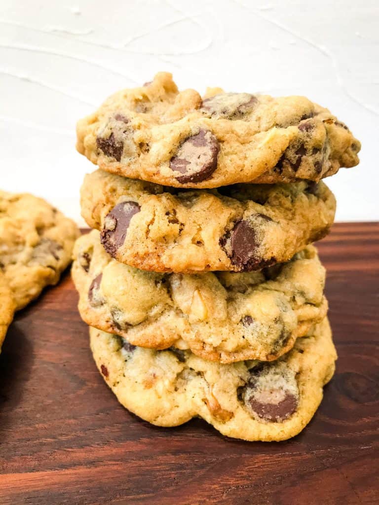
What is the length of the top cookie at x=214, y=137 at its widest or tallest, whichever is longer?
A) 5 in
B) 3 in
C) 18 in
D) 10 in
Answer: B) 3 in
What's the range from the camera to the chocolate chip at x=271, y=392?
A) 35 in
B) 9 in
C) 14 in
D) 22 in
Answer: B) 9 in
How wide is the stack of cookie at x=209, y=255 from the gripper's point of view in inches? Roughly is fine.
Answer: 3 in
